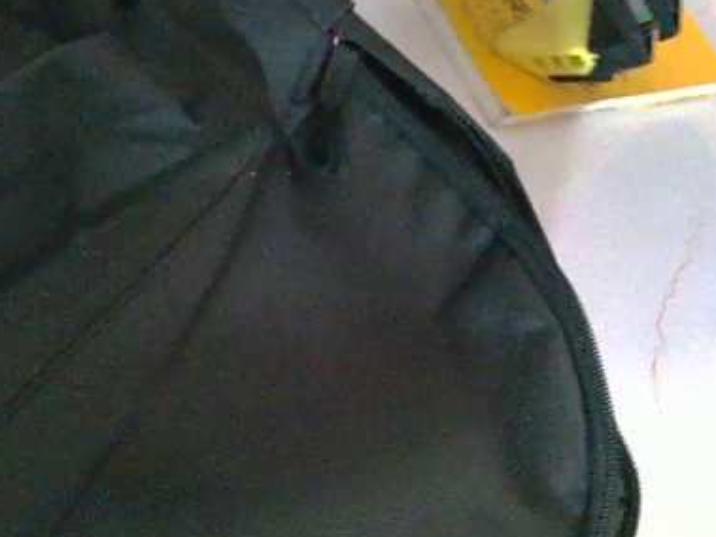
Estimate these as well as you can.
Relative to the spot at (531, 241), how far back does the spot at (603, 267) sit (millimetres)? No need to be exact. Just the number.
116
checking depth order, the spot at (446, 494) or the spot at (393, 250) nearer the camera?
spot at (446, 494)
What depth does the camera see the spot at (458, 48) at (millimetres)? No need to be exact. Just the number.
417
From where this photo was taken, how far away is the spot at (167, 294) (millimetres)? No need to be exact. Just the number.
230
